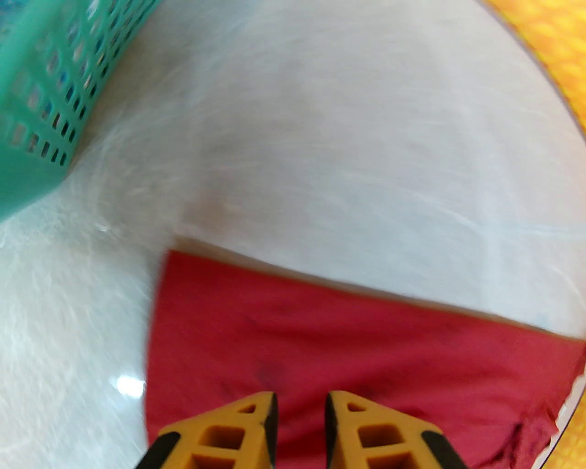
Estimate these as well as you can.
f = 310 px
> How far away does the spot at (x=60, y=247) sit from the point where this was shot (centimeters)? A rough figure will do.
About 11 cm.
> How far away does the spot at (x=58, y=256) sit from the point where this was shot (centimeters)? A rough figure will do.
About 11 cm.
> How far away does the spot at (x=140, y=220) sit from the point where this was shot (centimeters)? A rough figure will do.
About 13 cm.
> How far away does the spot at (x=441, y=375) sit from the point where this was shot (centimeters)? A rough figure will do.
About 18 cm.
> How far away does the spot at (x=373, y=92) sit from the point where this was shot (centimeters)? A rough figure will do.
About 15 cm.
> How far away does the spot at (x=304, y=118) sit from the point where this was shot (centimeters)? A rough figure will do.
About 14 cm.
